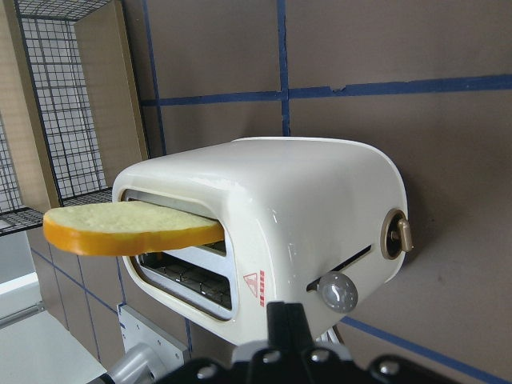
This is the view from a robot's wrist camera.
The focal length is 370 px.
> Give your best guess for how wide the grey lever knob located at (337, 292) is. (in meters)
approx. 0.025 meters
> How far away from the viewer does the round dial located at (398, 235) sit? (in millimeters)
approx. 285 millimeters
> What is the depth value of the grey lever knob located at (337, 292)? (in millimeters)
approx. 214 millimeters
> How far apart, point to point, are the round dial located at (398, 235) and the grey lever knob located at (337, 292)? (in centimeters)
approx. 9.7 centimeters
